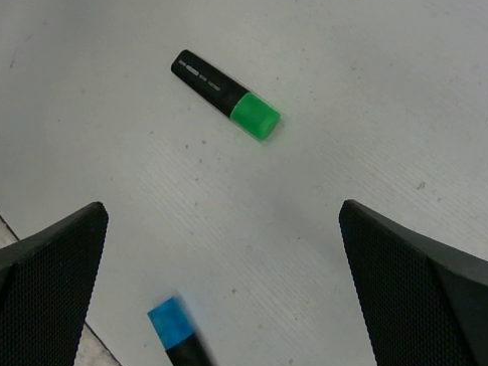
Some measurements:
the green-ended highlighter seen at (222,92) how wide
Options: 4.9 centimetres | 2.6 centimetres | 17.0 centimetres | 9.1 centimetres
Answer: 2.6 centimetres
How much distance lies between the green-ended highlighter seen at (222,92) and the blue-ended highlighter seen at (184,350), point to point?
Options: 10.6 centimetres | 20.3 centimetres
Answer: 20.3 centimetres
